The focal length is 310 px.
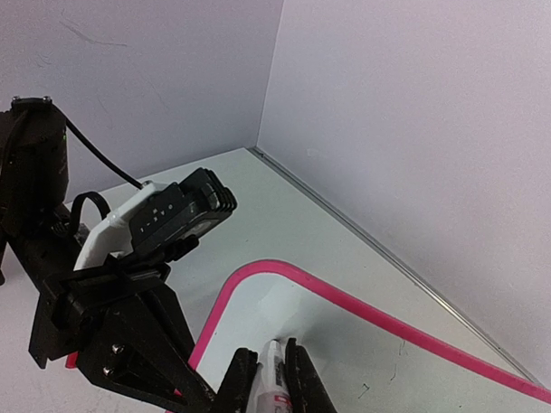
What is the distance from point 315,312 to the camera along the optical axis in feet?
0.438

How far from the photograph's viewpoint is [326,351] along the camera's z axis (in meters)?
0.130

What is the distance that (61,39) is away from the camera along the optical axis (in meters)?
0.328

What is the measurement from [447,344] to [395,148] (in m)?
0.420

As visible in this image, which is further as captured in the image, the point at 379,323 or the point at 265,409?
the point at 379,323

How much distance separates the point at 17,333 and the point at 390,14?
697 mm

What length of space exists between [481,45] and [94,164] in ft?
2.103

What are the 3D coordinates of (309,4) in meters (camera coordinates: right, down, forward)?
(0.067, -0.379, 0.501)

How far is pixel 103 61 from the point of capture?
0.395 m

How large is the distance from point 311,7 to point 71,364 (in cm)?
66.6

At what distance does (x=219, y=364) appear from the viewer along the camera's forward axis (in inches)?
5.87

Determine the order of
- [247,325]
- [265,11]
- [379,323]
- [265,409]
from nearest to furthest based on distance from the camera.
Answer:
[265,409]
[379,323]
[247,325]
[265,11]

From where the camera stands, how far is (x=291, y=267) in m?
0.139

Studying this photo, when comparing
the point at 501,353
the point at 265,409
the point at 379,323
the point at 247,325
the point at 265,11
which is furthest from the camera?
the point at 265,11

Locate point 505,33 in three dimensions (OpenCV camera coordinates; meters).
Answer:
(0.305, -0.226, 0.289)

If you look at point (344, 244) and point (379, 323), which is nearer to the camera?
point (379, 323)

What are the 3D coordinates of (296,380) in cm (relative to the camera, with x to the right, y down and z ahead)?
(0.6, 4.6, 7.4)

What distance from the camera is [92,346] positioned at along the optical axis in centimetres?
13.9

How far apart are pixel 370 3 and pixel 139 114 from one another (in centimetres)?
43.6

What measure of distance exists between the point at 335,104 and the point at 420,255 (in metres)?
0.313

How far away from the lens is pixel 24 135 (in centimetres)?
13.2

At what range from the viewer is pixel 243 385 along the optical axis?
7.1 centimetres

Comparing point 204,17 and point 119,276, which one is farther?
point 204,17
